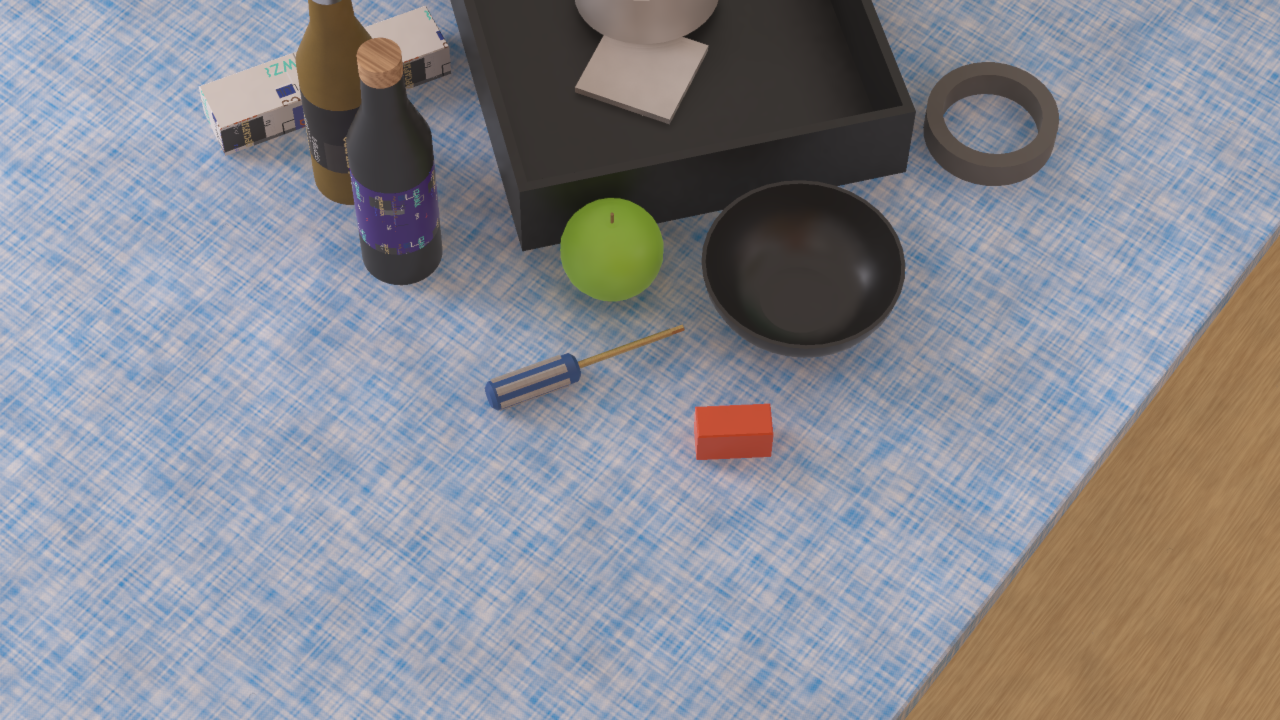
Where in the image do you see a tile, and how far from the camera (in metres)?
[642,75], 1.992 metres

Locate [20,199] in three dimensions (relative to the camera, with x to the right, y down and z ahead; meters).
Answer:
(-0.466, -0.121, 1.934)

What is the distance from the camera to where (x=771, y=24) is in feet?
6.657

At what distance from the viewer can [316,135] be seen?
73.75 inches

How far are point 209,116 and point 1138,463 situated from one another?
3.492ft

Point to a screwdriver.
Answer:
(553,374)

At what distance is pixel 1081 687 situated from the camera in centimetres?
243.3

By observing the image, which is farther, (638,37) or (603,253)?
(638,37)

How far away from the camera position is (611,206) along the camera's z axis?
72.98 inches

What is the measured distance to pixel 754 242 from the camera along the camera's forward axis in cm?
190.1

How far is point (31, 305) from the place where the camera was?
74.15 inches

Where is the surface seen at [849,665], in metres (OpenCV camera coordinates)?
(0.141, 0.206, 1.735)

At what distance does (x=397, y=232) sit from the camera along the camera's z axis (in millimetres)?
1839

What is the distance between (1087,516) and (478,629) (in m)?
0.959

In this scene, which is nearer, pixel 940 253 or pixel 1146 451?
pixel 940 253

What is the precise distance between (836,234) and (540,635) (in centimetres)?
38.5

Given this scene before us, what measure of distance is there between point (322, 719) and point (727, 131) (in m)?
0.564

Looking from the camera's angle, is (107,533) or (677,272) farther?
(677,272)

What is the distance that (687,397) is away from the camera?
1847 millimetres
